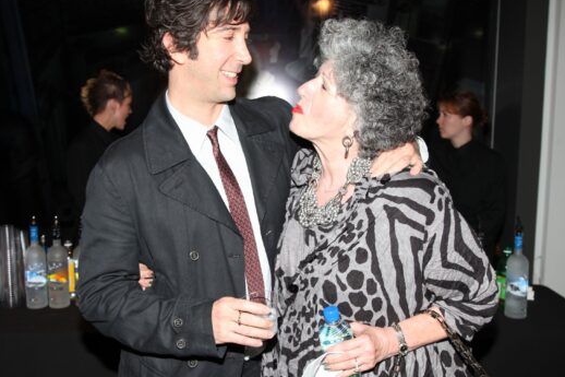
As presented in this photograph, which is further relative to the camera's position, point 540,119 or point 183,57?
point 540,119

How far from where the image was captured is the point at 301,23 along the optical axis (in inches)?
166

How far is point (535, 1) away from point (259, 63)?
197 centimetres

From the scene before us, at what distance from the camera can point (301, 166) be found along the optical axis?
1877 millimetres

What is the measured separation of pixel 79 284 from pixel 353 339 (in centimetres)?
76

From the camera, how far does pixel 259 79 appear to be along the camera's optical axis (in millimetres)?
4344

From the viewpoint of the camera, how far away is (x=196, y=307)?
1461 mm

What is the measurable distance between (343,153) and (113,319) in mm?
807

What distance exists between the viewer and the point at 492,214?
147 inches

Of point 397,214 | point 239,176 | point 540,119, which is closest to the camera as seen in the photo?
point 397,214

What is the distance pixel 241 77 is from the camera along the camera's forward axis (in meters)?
4.39

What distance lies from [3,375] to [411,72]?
2210 mm

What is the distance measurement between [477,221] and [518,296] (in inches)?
47.5

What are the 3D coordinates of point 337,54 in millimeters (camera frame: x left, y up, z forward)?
(-164, 399, 1652)

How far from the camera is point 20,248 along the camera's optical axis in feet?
8.87

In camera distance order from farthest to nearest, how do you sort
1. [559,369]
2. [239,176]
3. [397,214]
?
[559,369]
[239,176]
[397,214]

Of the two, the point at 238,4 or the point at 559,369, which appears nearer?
the point at 238,4

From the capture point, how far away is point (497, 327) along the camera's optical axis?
258cm

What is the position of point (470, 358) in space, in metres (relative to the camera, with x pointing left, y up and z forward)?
(-0.50, -0.45, 1.50)

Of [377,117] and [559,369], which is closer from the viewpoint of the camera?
[377,117]

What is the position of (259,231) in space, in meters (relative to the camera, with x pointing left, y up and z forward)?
(0.07, -0.13, 1.71)

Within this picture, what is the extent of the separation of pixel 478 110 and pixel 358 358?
2.82 meters

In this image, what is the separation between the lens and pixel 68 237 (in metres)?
4.32
